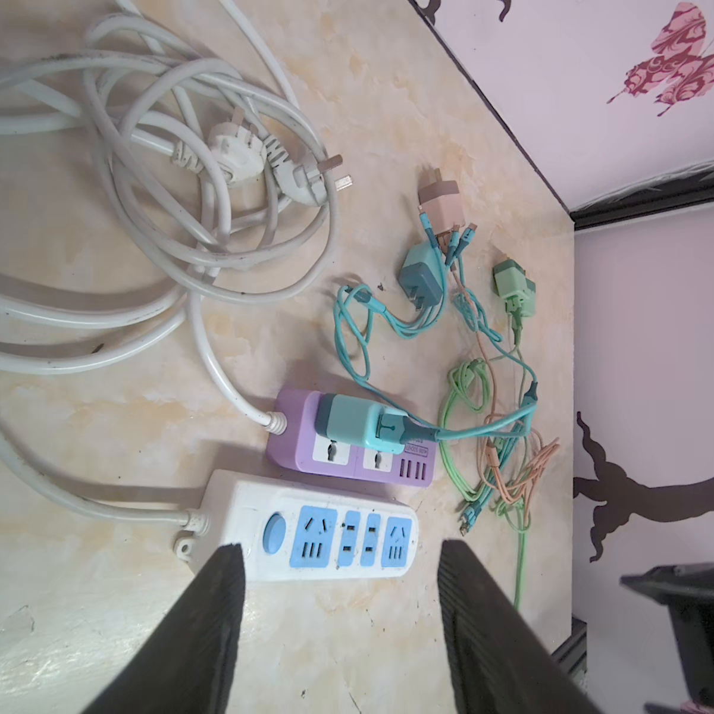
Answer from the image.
> If the camera focused exactly on the teal plug at column 354, row 423, would the beige adapter at column 438, row 197 be blurred because it lies behind the focus or in front of the focus?
behind the focus
> In 'the teal plug at column 354, row 423 is ___ the camera than the dark teal charger at column 420, row 278', which phrase, farther from or closer to, would make the sentence wrong?
farther from
